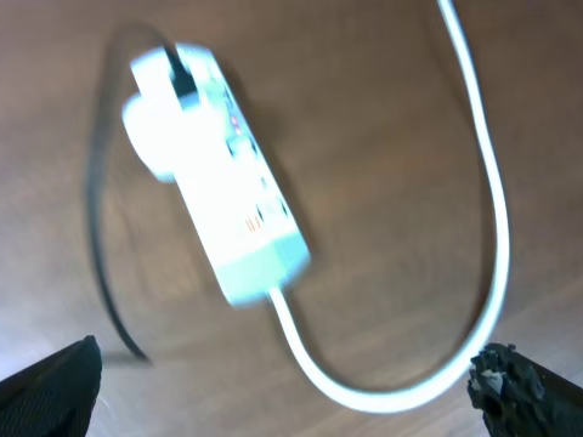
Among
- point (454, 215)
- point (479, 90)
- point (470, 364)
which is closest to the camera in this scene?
point (470, 364)

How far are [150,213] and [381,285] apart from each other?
0.591ft

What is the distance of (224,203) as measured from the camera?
0.898 ft

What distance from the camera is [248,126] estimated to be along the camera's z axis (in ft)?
1.05

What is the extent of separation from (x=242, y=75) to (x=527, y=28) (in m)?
0.26

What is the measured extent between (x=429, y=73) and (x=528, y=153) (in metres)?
0.10

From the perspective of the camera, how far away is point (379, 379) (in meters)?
0.26

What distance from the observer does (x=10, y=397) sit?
6.5cm

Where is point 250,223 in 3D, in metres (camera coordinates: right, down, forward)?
(-0.028, 0.004, 0.269)

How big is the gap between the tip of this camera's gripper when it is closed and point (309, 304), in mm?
184

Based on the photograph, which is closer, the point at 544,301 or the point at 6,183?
the point at 544,301

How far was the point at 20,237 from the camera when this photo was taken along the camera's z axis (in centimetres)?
29.2

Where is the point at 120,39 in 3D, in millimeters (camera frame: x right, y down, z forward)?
(-153, -161, 350)

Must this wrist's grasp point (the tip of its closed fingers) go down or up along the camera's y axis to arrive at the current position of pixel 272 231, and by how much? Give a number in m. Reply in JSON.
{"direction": "up", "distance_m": 0.026}

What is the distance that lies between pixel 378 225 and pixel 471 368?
115 millimetres

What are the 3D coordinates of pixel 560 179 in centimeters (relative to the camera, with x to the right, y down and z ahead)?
(21.1, -3.1, 30.8)

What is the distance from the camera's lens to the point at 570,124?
0.32 metres

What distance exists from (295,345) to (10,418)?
20.4 centimetres

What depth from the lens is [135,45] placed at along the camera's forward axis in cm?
34.8

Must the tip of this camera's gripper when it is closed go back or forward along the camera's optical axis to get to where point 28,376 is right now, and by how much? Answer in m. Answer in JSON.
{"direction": "back", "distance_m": 0.023}

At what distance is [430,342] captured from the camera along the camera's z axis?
0.27m

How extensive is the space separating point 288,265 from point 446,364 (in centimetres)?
12.6

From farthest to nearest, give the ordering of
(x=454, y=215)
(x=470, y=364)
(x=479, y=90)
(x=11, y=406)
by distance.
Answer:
(x=479, y=90)
(x=454, y=215)
(x=470, y=364)
(x=11, y=406)

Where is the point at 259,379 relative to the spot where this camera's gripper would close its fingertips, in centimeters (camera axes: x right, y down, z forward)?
(-2.1, 7.2, 16.6)

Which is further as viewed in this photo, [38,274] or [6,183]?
[6,183]

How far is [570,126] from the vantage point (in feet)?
1.06

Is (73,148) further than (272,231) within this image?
Yes
